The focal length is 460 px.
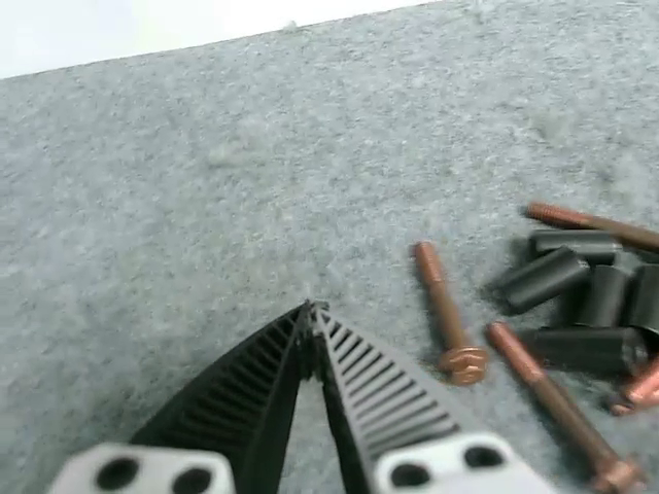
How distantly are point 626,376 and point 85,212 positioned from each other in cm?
29.3

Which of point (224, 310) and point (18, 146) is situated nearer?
point (224, 310)

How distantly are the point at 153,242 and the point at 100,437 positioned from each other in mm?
107

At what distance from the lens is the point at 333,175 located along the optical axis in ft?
0.908

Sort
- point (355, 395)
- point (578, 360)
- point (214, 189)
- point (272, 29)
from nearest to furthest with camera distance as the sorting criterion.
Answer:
1. point (355, 395)
2. point (578, 360)
3. point (214, 189)
4. point (272, 29)

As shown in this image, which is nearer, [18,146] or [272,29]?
[18,146]

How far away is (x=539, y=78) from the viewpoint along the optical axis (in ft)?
1.006

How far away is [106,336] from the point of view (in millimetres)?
229

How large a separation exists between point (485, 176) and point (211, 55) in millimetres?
258

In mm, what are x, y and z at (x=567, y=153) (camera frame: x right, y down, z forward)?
(134, -53, 260)

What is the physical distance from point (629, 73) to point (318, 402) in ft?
0.933

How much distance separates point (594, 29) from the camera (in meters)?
0.334

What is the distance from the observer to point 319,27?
0.393 metres

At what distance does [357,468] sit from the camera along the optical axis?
0.258 feet

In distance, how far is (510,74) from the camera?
0.314 m

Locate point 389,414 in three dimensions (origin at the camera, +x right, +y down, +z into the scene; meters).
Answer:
(0.011, 0.031, 0.087)

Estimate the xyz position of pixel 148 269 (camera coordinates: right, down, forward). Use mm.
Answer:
(-97, 11, 252)

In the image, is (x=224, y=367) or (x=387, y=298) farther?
(x=387, y=298)

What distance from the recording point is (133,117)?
34.7 cm

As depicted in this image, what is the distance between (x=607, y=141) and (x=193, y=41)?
1.089 feet

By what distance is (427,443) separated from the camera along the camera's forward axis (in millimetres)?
78

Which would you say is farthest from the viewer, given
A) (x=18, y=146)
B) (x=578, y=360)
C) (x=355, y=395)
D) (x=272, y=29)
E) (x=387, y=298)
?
(x=272, y=29)

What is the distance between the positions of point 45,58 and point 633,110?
462mm
